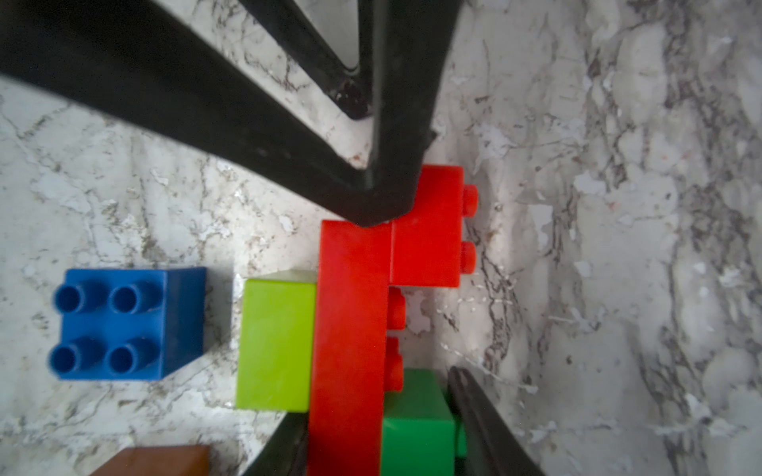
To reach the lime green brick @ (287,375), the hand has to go left.
